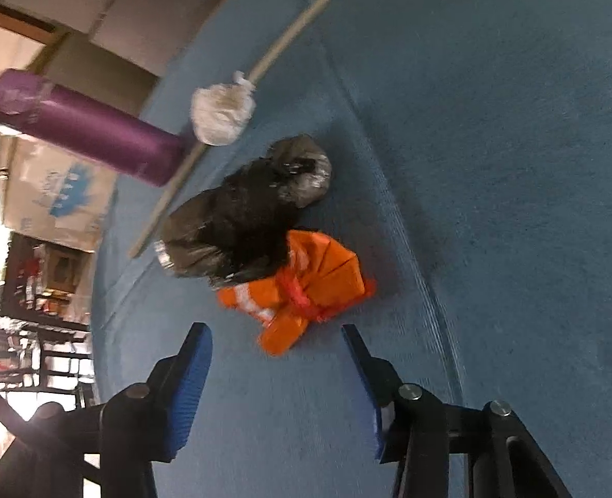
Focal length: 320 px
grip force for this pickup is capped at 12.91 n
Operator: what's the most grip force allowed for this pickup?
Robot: the grip force can go up to 12.91 n.
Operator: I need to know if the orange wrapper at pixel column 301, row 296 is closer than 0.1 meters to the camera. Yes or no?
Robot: no
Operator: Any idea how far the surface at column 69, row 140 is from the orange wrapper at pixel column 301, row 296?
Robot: ~0.269 meters
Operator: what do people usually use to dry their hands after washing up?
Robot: a towel
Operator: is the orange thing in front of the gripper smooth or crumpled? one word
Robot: crumpled
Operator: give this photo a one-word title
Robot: scraps
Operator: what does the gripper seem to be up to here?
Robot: it looks like it's moving in to pick up the orange piece from the blue surface.
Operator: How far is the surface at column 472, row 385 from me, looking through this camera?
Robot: ~0.116 meters
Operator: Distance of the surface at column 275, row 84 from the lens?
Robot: ~0.246 meters
